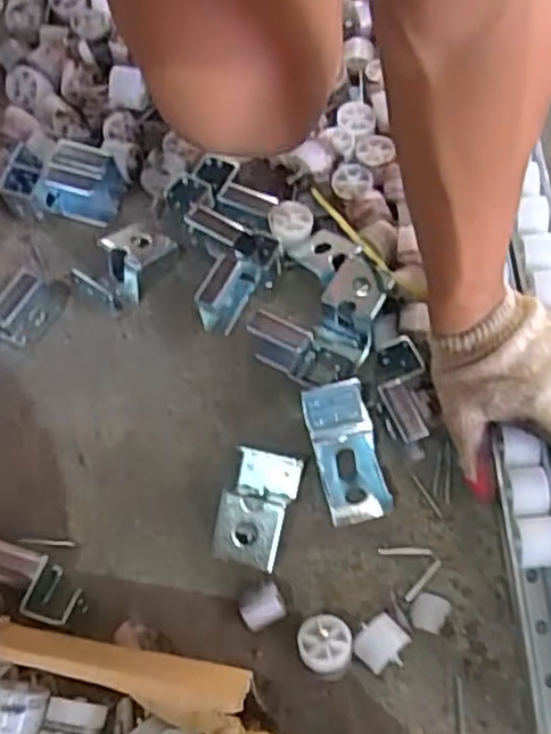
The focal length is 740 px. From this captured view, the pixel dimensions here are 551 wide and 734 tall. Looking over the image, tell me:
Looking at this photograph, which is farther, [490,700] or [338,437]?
[338,437]

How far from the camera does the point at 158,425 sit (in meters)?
0.582

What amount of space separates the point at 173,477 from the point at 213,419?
5.5 cm

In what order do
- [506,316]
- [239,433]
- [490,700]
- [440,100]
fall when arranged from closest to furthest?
[440,100]
[490,700]
[506,316]
[239,433]

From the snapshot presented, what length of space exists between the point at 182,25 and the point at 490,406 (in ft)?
0.979

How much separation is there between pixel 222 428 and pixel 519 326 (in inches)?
9.29

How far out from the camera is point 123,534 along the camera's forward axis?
54.4cm

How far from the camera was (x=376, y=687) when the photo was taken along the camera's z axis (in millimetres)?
471

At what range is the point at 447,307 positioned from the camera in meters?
0.481

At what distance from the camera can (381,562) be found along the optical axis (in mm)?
514

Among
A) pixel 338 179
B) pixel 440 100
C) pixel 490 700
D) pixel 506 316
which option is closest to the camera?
pixel 440 100

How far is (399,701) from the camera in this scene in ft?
1.530

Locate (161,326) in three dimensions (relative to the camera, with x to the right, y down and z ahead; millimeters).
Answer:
(-92, -32, 627)

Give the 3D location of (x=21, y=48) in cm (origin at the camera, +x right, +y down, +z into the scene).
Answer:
(-24.2, -30.3, 78.1)

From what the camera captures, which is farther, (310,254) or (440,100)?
(310,254)

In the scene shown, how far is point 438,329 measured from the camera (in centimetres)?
50.9

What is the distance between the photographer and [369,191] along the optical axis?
64.4 centimetres

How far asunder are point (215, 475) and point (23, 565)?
0.147m

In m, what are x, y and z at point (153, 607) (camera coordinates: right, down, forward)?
(-0.086, 0.171, 0.516)

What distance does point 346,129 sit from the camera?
0.683 metres

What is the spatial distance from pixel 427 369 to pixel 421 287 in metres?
0.080

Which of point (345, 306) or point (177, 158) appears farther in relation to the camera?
point (177, 158)
